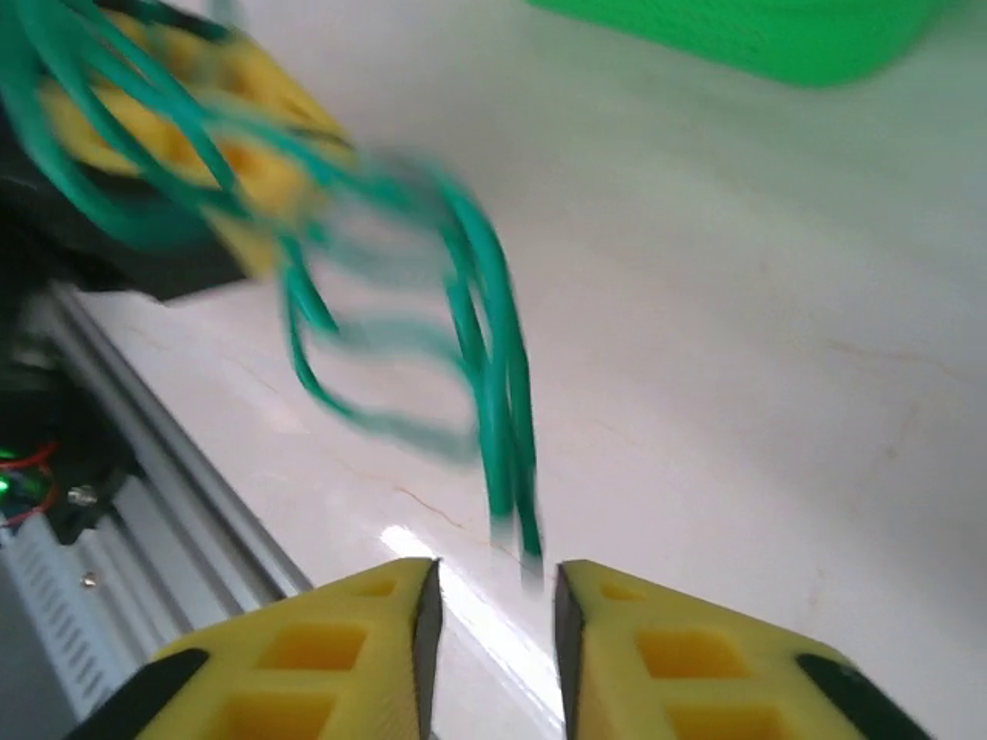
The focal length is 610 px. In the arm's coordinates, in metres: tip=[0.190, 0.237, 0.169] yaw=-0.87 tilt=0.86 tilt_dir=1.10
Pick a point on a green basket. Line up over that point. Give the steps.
Green basket: pixel (804, 42)
Going straight down, the gripper lands at: (664, 573)
Error right in the image ≈ 0.069 m
Error up in the image ≈ 0.178 m
Image right, in the arm's axes = (cos(yaw), sin(yaw)) = (cos(-0.87), sin(-0.87)) = (0.645, -0.764)
Image up, in the arm's axes = (-sin(yaw), cos(yaw)) = (0.764, 0.645)
Move = error right × image right + error up × image up = 0.069 × (0.645, -0.764) + 0.178 × (0.764, 0.645) = (0.180, 0.062) m
New position = tip + move = (0.190, 0.237) + (0.180, 0.062) = (0.370, 0.299) m
Distance to move = √(0.180² + 0.062²) = 0.190 m
Already lined up (within 0.02 m)? 0.190 ≥ 0.02, so no
